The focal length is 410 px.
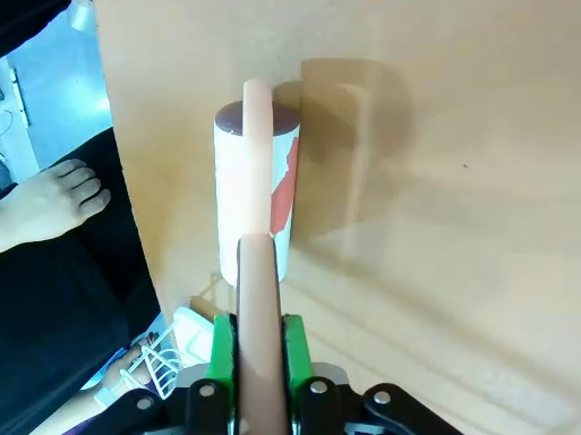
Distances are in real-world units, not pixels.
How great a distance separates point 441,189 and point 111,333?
0.54 metres

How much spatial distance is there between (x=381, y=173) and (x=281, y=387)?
130mm

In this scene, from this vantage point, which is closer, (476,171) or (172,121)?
(476,171)

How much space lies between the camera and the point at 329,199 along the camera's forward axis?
241 millimetres

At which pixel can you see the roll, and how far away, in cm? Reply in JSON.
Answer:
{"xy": [230, 195], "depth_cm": 19.4}

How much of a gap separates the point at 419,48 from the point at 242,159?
0.09 metres

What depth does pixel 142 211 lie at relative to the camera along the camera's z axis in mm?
397

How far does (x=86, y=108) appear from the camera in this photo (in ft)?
6.28

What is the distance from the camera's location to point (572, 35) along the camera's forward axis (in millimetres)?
117

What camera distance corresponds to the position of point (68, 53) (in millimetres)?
1734

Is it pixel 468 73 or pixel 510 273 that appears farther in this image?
pixel 510 273

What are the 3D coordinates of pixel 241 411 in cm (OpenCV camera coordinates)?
(-1.4, 5.5, 10.7)

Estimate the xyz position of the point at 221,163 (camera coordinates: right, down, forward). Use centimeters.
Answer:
(-3.3, -2.6, 19.3)

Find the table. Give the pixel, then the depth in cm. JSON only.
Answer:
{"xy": [478, 178], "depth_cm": 17.6}

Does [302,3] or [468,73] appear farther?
[302,3]

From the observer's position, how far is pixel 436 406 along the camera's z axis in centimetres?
29.0

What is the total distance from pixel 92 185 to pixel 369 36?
474mm

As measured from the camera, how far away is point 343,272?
270 mm

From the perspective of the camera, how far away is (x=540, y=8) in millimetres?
120
